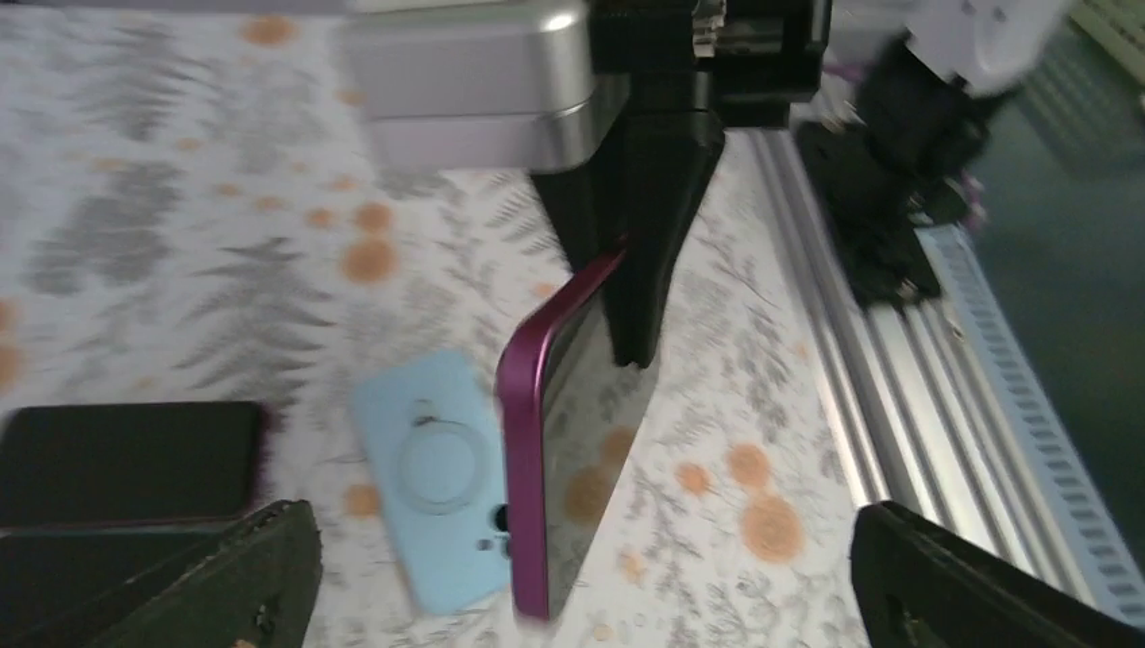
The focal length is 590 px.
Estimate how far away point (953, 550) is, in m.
0.072
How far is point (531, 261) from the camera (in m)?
0.443
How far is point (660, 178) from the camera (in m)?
0.144
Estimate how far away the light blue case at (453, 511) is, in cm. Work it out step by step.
True size ≈ 14.6 cm
Opposite edges: (409, 365), (480, 599)
Size in pixels = √((480 − 409)² + (599 − 365)²) = 245 px
Distance = focal length × true size / size in pixels = 590 × 14.6 / 245 = 35.2 cm
